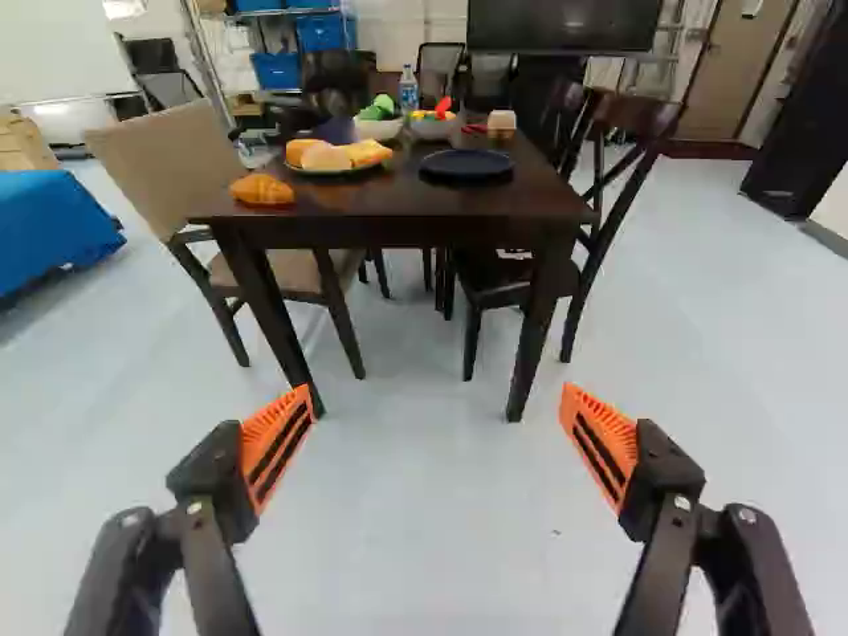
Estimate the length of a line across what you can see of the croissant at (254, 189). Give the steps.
True span: about 12.1 cm
Edge pixels: (229, 189), (290, 189)
Apparent span = 290 - 229 = 61 px
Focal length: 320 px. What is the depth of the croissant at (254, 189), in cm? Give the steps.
Distance from the camera = focal length * true span / apparent span = 320 * 12.1 / 61 = 63.5 cm
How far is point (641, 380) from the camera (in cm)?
119.7
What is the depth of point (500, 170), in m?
0.76
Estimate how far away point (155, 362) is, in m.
1.33
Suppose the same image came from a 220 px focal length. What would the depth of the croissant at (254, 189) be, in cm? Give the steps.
Distance from the camera = focal length * true span / apparent span = 220 * 12.1 / 61 = 43.6 cm
